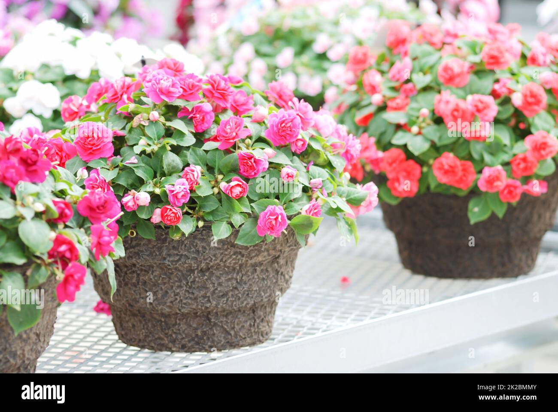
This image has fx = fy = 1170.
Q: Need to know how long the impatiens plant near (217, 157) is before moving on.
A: 0.39 m.
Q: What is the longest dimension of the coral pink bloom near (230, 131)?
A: 0.04 m.
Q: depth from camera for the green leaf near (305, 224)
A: 1.44 m.
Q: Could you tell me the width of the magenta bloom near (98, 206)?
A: 0.05 m.
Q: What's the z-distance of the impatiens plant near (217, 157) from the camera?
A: 1.44 m.
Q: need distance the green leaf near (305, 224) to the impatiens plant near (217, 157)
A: 0.14 m.
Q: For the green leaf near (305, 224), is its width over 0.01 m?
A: Yes.
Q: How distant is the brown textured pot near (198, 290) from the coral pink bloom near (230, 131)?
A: 0.20 m.
